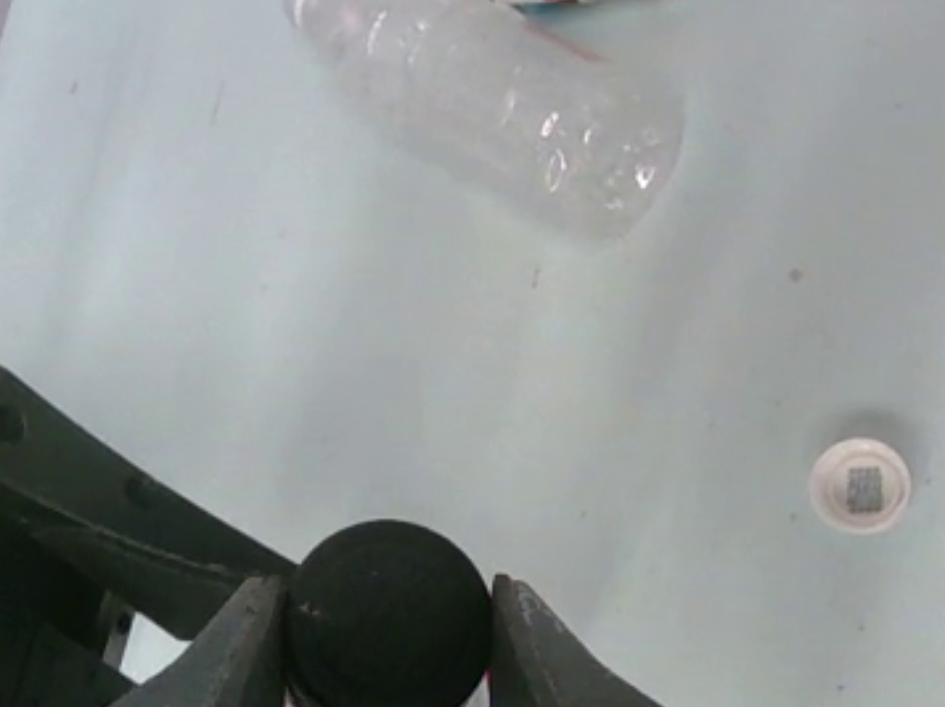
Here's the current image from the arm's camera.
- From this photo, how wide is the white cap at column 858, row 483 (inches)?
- My estimate is 1.2 inches.
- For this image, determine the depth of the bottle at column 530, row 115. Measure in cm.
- Looks like 44.1 centimeters.
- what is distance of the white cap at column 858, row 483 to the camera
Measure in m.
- About 0.339 meters.
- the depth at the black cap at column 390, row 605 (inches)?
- It's roughly 5.4 inches from the lens.
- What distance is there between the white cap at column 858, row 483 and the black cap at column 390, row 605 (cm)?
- Best guess: 25.4 centimeters.
